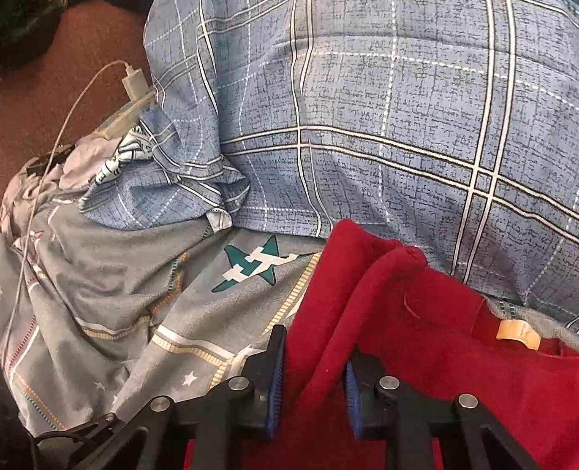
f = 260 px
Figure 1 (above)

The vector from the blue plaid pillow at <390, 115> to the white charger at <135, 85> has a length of 43.3 centimetres.
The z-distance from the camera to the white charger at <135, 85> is 34.6 centimetres.
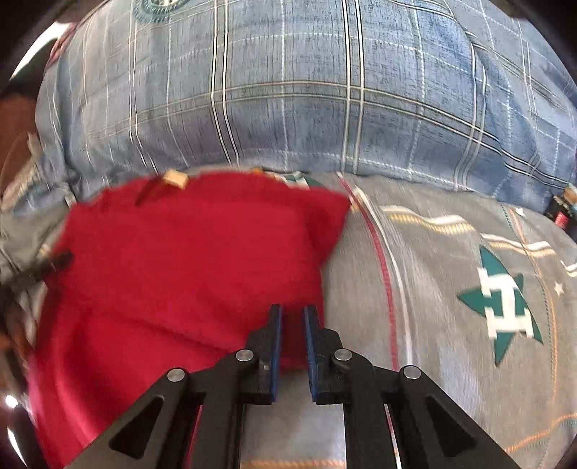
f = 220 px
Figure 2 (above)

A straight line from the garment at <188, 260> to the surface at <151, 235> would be 5.9 centimetres long.
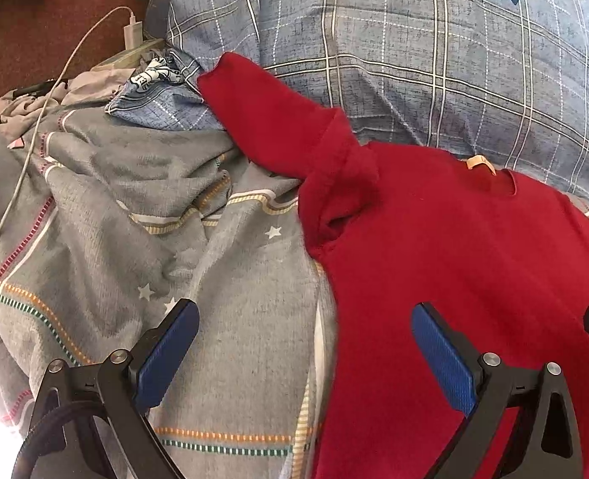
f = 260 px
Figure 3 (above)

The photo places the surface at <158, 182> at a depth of 21.4 centimetres.
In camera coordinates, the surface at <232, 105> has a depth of 28.8 centimetres.
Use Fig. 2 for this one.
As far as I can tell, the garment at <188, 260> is 13.8 centimetres from the camera.
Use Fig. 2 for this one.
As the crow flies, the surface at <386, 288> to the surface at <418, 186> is 15.7 centimetres.
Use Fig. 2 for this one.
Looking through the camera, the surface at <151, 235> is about 16.2 centimetres away.
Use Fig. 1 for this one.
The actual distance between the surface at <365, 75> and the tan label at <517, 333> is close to 22.6 centimetres.
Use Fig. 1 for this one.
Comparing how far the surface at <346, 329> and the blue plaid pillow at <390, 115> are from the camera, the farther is the blue plaid pillow at <390, 115>.
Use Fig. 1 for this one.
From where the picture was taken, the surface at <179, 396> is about 17.7 centimetres away.
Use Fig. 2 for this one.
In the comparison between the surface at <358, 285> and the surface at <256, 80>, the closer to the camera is the surface at <358, 285>.
